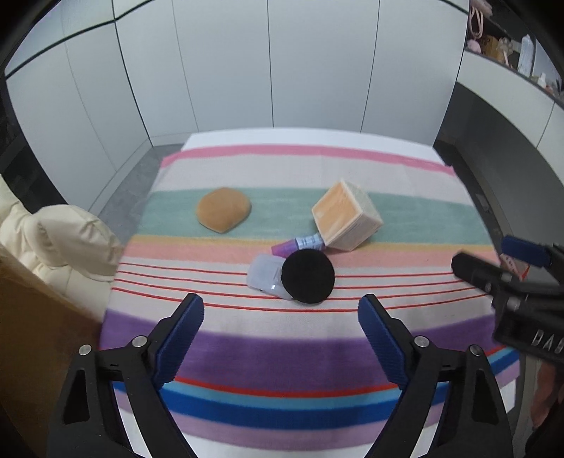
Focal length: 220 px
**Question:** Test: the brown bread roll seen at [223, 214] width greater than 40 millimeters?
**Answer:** yes

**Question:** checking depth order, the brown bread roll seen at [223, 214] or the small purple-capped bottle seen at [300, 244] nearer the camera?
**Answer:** small purple-capped bottle

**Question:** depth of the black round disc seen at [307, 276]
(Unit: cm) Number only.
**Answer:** 19.3

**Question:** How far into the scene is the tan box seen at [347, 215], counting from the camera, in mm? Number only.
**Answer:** 190

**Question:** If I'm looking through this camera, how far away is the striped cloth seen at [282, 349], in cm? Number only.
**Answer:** 17.6

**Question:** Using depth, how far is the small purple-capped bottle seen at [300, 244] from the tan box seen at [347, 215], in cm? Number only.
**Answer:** 5.6

